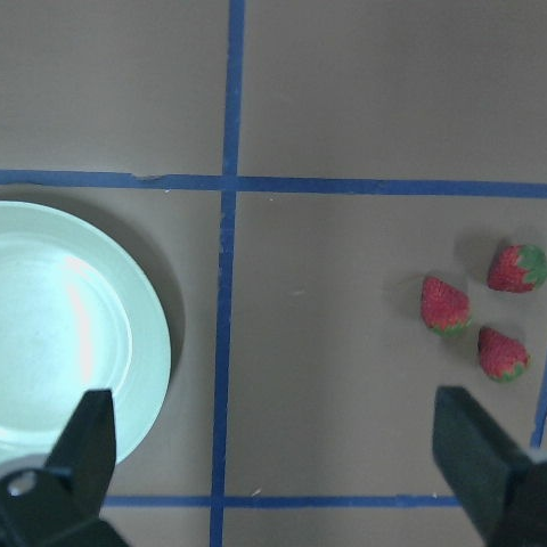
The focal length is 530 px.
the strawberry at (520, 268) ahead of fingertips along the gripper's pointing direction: 18.7 centimeters
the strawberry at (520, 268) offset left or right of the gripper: 16.5 centimeters to the right
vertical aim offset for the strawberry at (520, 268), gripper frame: 0.3 centimeters up
